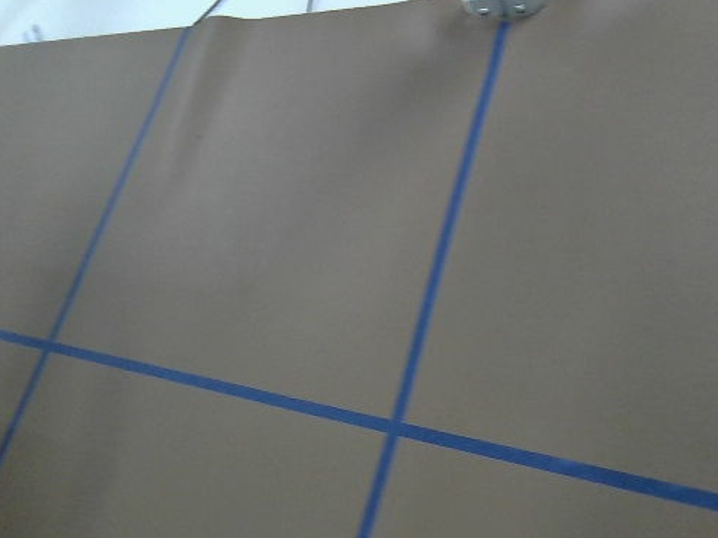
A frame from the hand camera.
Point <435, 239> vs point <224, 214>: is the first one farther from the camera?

no

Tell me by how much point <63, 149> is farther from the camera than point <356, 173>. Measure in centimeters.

21.3 cm farther.

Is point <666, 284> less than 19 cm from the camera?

no

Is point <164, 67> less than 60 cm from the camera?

no

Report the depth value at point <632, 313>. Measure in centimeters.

Depth: 44.8 cm.

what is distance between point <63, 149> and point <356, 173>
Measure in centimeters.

The distance is about 41.5 cm.

